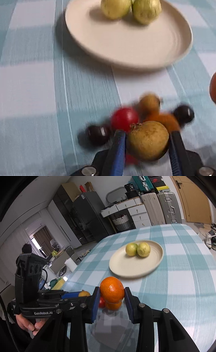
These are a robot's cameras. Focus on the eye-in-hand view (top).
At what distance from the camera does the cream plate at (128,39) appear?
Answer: 312 mm
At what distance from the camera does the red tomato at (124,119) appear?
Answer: 204 mm
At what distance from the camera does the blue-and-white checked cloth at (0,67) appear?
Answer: 255 mm
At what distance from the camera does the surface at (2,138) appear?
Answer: 202 mm
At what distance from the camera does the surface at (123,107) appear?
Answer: 210 mm
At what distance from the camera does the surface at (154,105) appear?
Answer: 224 mm
